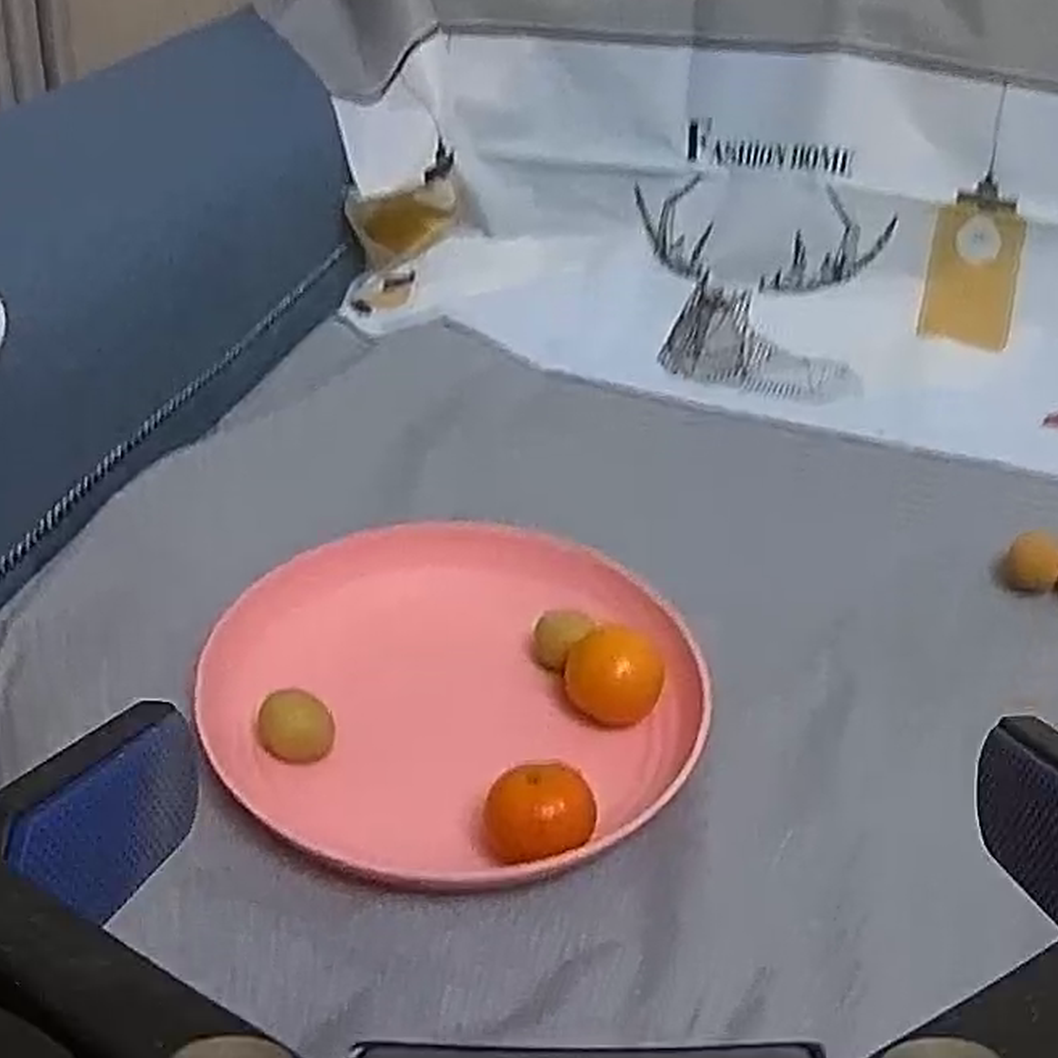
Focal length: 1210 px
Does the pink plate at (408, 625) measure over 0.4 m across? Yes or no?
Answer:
No
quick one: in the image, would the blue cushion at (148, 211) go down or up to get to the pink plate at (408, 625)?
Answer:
down
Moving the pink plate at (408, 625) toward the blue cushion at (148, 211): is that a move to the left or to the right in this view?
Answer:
left
